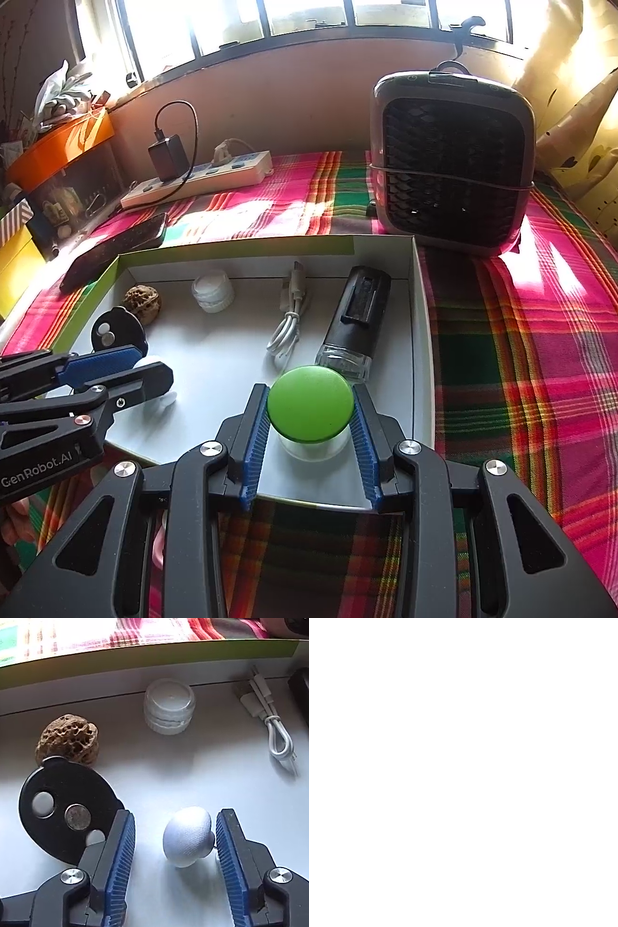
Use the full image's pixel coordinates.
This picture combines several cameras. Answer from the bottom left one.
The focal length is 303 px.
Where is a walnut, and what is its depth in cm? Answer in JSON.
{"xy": [67, 738], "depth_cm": 12.1}
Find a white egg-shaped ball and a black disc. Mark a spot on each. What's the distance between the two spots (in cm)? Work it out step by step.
White egg-shaped ball: at (188, 839), depth ≈ 10.8 cm
Black disc: at (67, 806), depth ≈ 10.6 cm
Offset in the image plane ≈ 4.7 cm
Depth offset = 10.8 − 10.6 = 0.2 cm
Total distance = √(offset in the image plane² + depth offset²) = √(4.7² + 0.2²) = 4.7 cm
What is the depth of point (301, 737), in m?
0.178
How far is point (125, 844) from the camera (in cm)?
9.9
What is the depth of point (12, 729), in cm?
14.9
